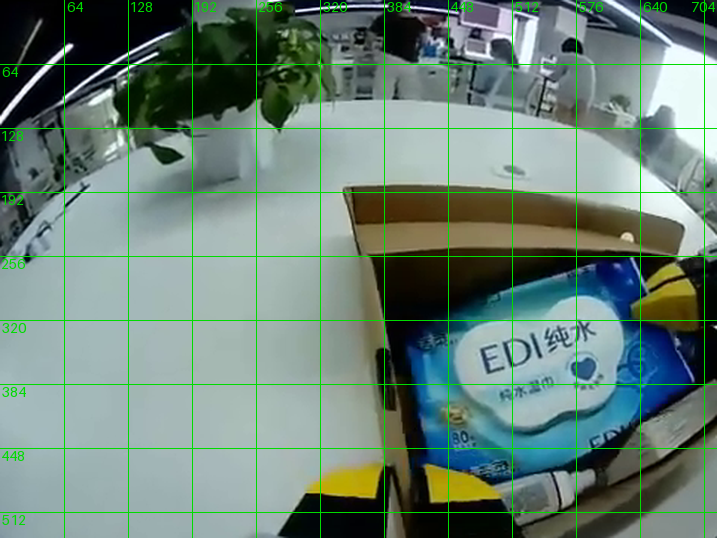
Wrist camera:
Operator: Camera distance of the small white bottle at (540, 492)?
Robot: roughly 11.4 centimetres
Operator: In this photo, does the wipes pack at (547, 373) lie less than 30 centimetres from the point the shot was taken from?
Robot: yes
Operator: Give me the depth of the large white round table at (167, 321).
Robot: roughly 26.8 centimetres
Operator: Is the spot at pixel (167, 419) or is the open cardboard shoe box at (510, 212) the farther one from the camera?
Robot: the open cardboard shoe box at (510, 212)
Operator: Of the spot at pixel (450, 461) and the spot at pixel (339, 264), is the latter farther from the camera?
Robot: yes
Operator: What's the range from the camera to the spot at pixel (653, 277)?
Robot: roughly 13.6 centimetres
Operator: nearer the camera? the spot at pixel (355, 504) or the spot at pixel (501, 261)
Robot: the spot at pixel (355, 504)
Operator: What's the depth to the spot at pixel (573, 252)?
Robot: roughly 17.7 centimetres
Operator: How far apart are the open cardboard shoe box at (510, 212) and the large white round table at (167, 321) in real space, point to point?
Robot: roughly 37.8 centimetres
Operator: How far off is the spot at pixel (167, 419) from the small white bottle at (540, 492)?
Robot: roughly 26.2 centimetres
